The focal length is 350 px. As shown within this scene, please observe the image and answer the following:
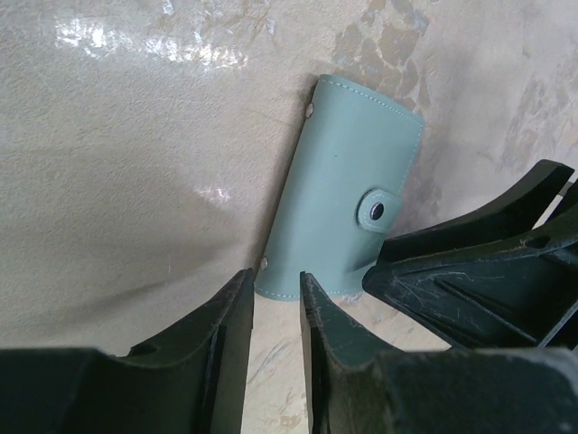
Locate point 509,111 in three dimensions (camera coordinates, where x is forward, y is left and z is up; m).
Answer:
(0.283, -0.175, 0.088)

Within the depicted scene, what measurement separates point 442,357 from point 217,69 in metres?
0.12

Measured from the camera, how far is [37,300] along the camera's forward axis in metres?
0.12

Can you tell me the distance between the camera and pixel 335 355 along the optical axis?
0.07m

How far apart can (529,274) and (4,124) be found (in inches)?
8.03

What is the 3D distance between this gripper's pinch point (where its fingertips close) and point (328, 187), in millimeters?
47

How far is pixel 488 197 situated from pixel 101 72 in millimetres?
318

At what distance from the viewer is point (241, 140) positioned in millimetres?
144

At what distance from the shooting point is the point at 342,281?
0.19 meters

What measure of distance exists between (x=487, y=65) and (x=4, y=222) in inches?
10.89

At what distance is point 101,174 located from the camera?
0.12m

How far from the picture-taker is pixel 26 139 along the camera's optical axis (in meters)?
0.10

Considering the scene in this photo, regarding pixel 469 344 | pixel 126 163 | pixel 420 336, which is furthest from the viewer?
pixel 420 336

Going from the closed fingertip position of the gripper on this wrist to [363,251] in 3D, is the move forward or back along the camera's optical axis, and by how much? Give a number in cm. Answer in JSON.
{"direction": "forward", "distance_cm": 4.6}

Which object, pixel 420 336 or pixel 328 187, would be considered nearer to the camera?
pixel 328 187

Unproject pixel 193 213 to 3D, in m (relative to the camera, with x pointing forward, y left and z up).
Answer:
(0.143, 0.041, 0.002)

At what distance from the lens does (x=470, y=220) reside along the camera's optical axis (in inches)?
7.88

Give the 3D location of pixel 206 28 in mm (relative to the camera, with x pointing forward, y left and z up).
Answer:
(120, 30, 66)

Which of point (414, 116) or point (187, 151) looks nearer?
point (187, 151)

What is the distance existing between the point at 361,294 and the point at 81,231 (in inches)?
7.09

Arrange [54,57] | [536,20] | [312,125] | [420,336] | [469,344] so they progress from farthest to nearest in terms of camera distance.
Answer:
[420,336] → [536,20] → [469,344] → [312,125] → [54,57]

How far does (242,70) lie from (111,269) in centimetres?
9.0

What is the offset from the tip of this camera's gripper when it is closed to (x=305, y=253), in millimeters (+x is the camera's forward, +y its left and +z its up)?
(19, -13, 8)

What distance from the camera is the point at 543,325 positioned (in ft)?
0.51

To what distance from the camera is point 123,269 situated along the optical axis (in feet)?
0.44

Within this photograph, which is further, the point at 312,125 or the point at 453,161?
the point at 453,161

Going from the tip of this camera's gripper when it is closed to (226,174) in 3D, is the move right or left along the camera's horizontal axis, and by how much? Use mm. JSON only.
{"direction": "left", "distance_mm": 20}
